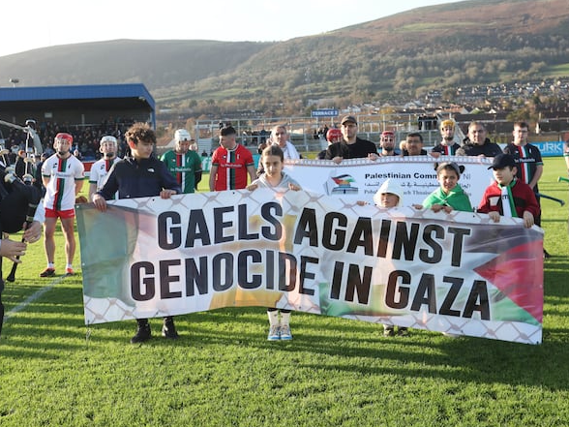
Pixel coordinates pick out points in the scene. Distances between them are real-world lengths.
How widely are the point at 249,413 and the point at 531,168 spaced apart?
20.4 ft

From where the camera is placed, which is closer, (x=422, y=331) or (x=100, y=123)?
(x=422, y=331)

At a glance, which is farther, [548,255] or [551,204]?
[551,204]

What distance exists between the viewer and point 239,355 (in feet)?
16.3

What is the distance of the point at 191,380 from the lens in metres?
4.48

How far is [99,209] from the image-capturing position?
519 cm

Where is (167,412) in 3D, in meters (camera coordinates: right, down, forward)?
(-0.79, 1.36, 3.94)

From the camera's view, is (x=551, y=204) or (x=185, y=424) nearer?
(x=185, y=424)

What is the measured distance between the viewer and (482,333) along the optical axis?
15.4 feet

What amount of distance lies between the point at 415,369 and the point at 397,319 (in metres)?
0.46

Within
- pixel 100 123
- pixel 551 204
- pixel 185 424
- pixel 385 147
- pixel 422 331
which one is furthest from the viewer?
pixel 100 123

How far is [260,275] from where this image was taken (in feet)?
17.0

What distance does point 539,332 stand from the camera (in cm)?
456

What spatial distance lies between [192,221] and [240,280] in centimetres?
68

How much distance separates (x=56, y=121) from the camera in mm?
45566

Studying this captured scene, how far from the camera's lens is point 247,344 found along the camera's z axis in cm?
528

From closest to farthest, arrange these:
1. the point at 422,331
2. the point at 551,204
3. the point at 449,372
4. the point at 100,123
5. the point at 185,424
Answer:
the point at 185,424 < the point at 449,372 < the point at 422,331 < the point at 551,204 < the point at 100,123

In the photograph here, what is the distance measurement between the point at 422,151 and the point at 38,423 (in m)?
6.91

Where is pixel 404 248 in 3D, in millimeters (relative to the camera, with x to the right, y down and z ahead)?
(1021, 298, 4903)

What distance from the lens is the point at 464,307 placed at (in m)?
4.74

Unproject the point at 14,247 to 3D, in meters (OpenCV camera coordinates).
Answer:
(-1.40, 0.18, 3.01)

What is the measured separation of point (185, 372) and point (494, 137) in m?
49.0

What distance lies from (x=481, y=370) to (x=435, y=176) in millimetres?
3950
